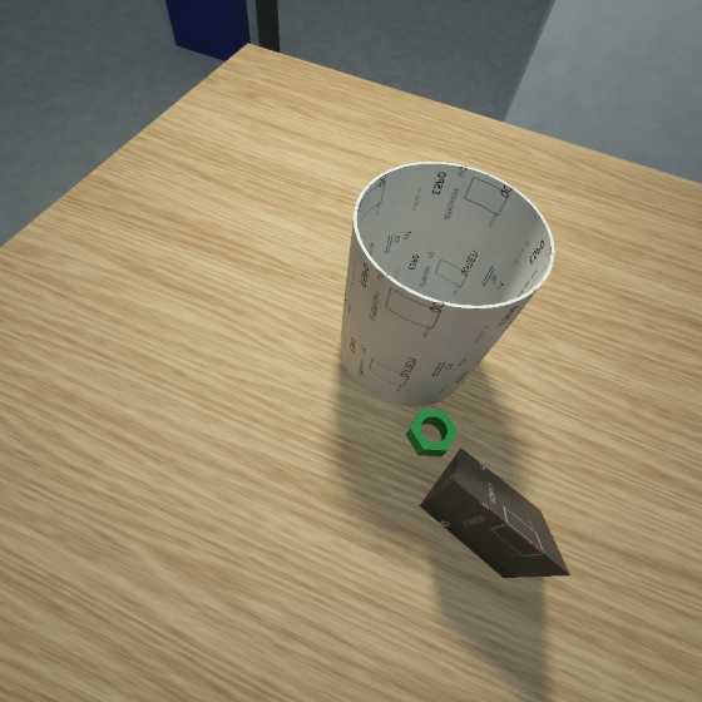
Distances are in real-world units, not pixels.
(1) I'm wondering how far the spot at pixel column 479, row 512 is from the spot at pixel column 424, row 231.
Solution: approximately 211 mm
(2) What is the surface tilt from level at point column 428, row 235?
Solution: approximately 89 degrees
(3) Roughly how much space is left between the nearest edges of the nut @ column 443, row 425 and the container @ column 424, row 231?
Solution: approximately 8 mm
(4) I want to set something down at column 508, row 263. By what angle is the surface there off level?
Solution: approximately 90 degrees
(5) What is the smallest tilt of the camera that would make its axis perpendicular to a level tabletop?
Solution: approximately 31 degrees
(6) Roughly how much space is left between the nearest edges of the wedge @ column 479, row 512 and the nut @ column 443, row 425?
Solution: approximately 8 mm
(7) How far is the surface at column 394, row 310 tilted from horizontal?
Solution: approximately 90 degrees
